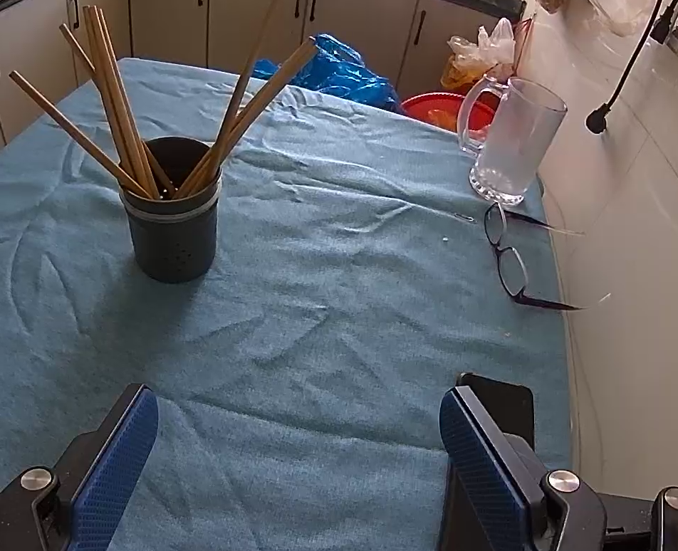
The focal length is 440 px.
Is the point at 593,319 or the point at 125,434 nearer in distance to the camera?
the point at 125,434

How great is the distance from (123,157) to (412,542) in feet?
1.150

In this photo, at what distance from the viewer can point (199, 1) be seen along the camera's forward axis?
4.302ft

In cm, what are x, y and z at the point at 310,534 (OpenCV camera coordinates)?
(-1.5, 17.2, 25.4)

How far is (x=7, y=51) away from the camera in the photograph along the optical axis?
0.847 meters

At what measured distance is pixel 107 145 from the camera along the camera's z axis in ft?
1.516

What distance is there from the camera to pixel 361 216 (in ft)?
1.513

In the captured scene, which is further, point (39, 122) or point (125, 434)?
point (39, 122)

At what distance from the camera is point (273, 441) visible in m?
0.293

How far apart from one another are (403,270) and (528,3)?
1.224 meters

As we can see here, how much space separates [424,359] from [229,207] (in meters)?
0.242

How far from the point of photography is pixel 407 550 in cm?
25.7

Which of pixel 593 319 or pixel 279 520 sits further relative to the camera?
pixel 593 319

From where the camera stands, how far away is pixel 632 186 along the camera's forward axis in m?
0.520

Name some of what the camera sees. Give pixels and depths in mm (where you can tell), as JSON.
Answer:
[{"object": "dark perforated utensil holder", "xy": [173, 231], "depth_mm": 312}, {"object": "blue plastic bag", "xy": [342, 69]}, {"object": "red basin", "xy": [439, 108], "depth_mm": 960}, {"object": "clear glass mug", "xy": [517, 140]}, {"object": "black phone", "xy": [503, 408], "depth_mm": 339}]

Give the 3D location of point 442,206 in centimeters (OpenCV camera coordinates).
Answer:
(12.2, -8.0, 50.0)

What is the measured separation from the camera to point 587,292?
59.5 centimetres

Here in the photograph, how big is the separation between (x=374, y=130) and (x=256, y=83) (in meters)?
0.200
